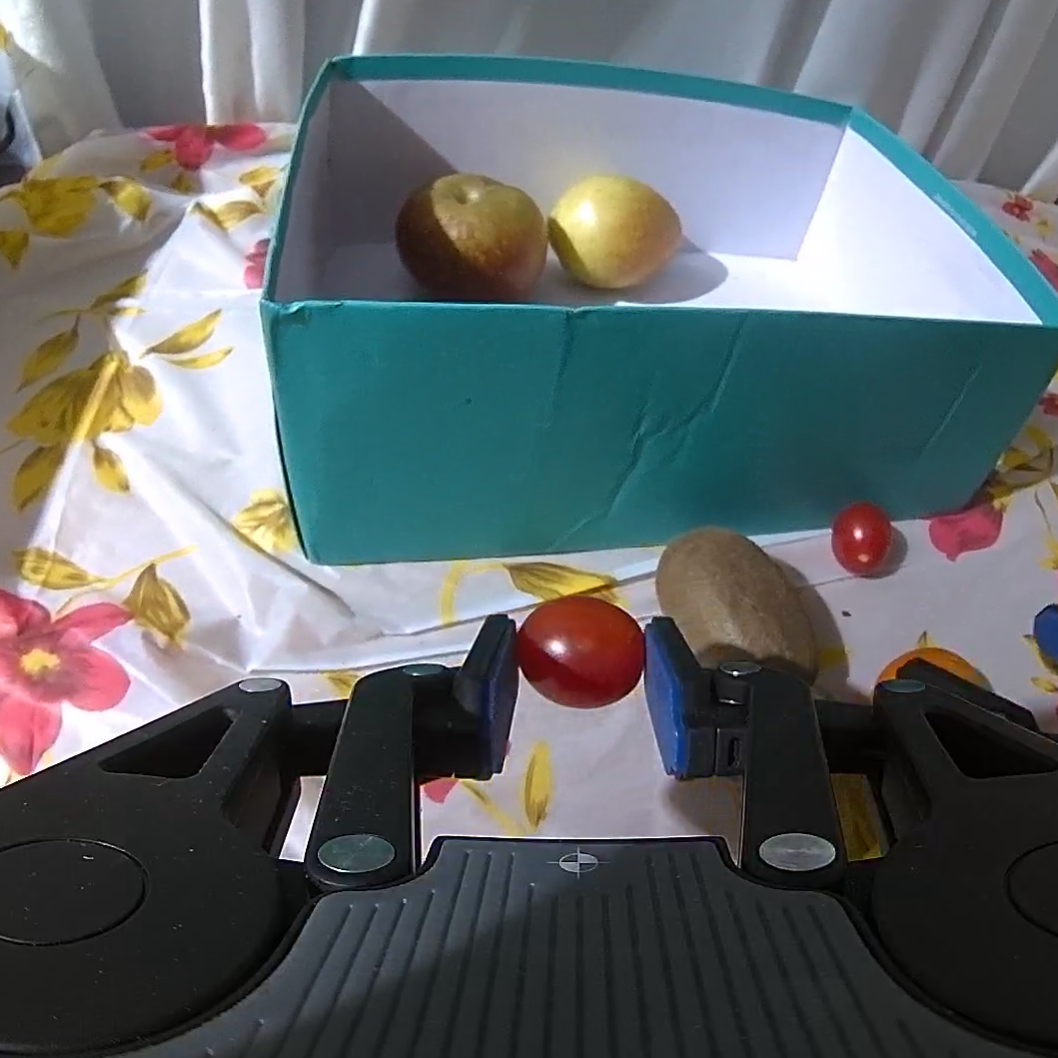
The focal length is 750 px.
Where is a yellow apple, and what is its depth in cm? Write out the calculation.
Pixel: (614, 229)
Opposite edges: (567, 188), (655, 276)
Size in pixels = √((655 − 567)² + (276 − 188)²) = 124 px
Physical size ≈ 6.2 cm
Depth = focal length × physical size ÷ size in pixels = 750 × 6.2 ÷ 124 = 37.5 cm
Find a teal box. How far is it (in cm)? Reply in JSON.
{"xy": [623, 417], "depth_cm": 21.9}
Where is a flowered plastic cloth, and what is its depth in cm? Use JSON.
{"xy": [74, 436], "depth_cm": 26.5}
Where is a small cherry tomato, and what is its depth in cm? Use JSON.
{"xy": [860, 536], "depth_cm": 27.1}
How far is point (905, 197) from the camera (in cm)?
34.3
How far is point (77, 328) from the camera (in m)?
0.31
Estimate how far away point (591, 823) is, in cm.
20.2
